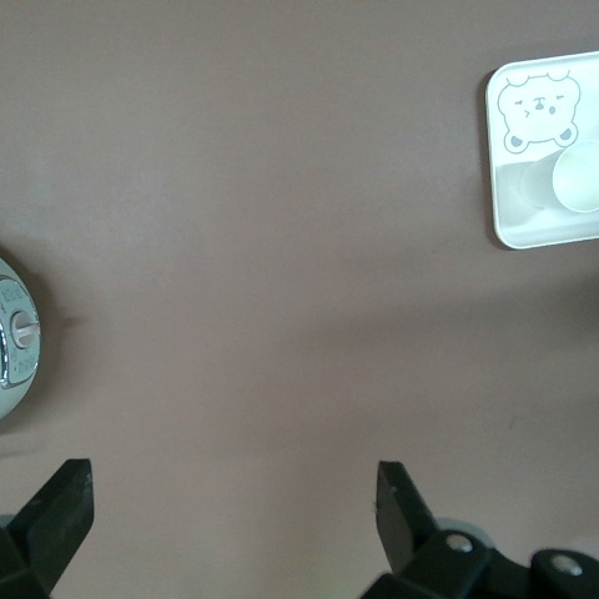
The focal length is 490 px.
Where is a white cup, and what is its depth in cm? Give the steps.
Position in the image: (578, 177)
Edge pixels: (559, 151), (586, 211)
Apparent size = √((586 - 559)² + (211 - 151)²) = 66 px
Actual size ≈ 7.3 cm
Distance from the camera = focal length × actual size / apparent size = 490 × 7.3 / 66 = 54.2 cm
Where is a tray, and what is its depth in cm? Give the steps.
Position in the image: (548, 105)
Edge pixels: (571, 55), (583, 238)
Apparent size = √((583 - 571)² + (238 - 55)²) = 183 px
Actual size ≈ 22.1 cm
Distance from the camera = focal length × actual size / apparent size = 490 × 22.1 / 183 = 59.2 cm
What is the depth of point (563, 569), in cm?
9.4
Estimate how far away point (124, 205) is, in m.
0.588
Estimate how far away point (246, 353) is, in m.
0.621
